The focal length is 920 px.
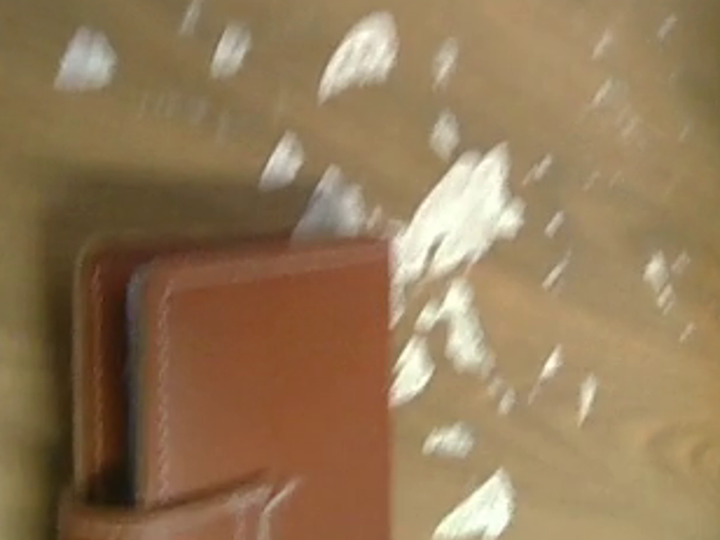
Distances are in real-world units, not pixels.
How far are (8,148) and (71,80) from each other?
0.057 ft

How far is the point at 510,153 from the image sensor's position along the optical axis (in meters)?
0.26

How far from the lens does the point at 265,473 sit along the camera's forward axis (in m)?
0.17

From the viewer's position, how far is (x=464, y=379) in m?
0.25

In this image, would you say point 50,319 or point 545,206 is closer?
point 50,319

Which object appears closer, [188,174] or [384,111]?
[188,174]

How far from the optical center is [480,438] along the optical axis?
0.853ft

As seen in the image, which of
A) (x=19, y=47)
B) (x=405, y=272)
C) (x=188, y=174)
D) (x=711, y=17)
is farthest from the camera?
(x=711, y=17)

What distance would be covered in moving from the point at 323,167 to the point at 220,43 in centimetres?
3.9

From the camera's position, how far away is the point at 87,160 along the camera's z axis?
16.5 cm

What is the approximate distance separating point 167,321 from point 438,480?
4.63 inches

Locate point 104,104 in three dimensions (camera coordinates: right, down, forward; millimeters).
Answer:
(-48, -31, 167)

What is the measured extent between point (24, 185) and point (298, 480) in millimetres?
76

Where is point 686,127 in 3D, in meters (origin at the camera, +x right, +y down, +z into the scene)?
(0.119, -0.053, 0.340)

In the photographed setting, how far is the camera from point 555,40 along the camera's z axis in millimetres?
275

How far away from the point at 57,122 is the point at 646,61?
22.2cm

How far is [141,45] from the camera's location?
0.564 feet

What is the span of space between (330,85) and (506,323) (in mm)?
93

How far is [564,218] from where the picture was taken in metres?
0.28

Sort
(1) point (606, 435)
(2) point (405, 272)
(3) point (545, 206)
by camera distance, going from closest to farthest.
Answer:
1. (2) point (405, 272)
2. (3) point (545, 206)
3. (1) point (606, 435)

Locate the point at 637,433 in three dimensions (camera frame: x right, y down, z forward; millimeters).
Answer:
(94, 55, 326)

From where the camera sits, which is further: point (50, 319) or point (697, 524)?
point (697, 524)

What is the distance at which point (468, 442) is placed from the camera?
0.26 m
